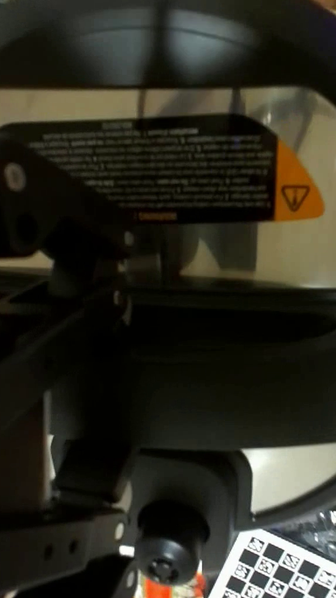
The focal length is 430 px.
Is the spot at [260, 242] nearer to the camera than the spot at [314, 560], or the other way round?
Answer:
The spot at [260, 242].
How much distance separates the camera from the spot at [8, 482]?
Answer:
8.4 centimeters.
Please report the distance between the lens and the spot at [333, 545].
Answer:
45.2 centimeters.
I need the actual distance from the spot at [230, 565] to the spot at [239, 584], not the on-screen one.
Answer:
2.6 centimeters.
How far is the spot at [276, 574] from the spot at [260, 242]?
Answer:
45.2 centimeters.
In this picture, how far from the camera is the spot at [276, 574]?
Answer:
45.8 centimeters.
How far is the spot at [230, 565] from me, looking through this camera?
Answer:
46.9 centimeters.
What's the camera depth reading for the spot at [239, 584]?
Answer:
47.1 centimeters.
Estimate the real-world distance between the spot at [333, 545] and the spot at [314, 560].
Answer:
2.7 centimeters.
